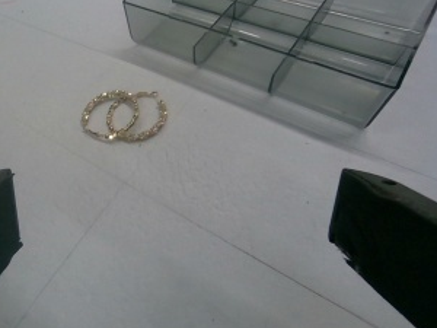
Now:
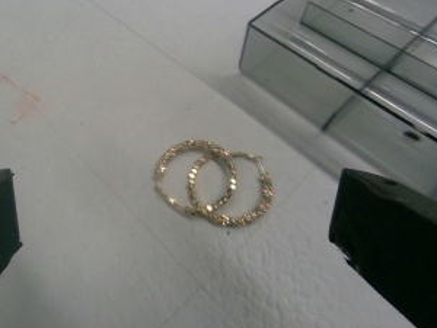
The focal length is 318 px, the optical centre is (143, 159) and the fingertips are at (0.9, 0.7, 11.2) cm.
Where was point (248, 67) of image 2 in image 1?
[140, 37]
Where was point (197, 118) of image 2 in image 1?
[108, 79]
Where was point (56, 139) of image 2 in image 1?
[5, 117]
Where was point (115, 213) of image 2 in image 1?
[56, 153]
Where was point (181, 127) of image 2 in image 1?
[97, 88]
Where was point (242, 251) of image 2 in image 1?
[151, 154]
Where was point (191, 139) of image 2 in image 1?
[104, 93]
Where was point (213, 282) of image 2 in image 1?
[133, 178]
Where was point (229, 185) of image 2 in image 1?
[136, 115]
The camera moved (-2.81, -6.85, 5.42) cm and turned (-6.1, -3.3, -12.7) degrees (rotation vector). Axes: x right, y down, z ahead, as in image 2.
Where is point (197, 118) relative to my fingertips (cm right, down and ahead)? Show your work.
In image 1: (108, 79)
Lens distortion: small
Without the rotation = (108, 79) rotated by (6.1, 3.3, 12.7) degrees = (148, 38)
Shift in y = 38 - 118 = -80 px
Pixels from centre = 38 - 159 = -121 px
Depth = (focal length * move down - pixels from centre * move ahead) / shift = (318 * (-6.85) - (-121) * 5.42) / (-80) = (-2178.3 - (-655.82)) / (-80) = -1522.48 / (-80) = 19.0 cm
Right of the camera = (x - centre x) * depth / focal length = (197 - 143) * 19.0 / 318 = 3.2 cm
Down from the camera = (y - centre y) * depth / focal length = (118 - 159) * 19.0 / 318 = -2.4 cm
From the fingertips = (right, down, depth) - fingertips = (3.2, -2.4, 19.0) - (0.9, 0.7, 11.2) = (2.3, -3.1, 7.8) cm
Would the fingertips close on that exact spot? no
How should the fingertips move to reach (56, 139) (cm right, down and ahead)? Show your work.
In image 1: (5, 117)
Lens distortion: small
Without the rotation = (5, 117) rotated by (6.1, 3.3, 12.7) degrees = (39, 56)
Shift in y = 56 - 139 = -83 px
Pixels from centre = 56 - 159 = -103 px
Depth = (focal length * move down - pixels from centre * move ahead) / shift = (318 * (-6.85) - (-103) * 5.42) / (-83) = (-2178.3 - (-558.26)) / (-83) = -1620.04 / (-83) = 19.5 cm
Right of the camera = (x - centre x) * depth / focal length = (56 - 143) * 19.5 / 318 = -5.3 cm
Down from the camera = (y - centre y) * depth / focal length = (139 - 159) * 19.5 / 318 = -1.2 cm
From the fingertips = (right, down, depth) - fingertips = (-5.3, -1.2, 19.5) - (0.9, 0.7, 11.2) = (-6.2, -1.9, 8.3) cm
Would the fingertips close on that exact spot? no
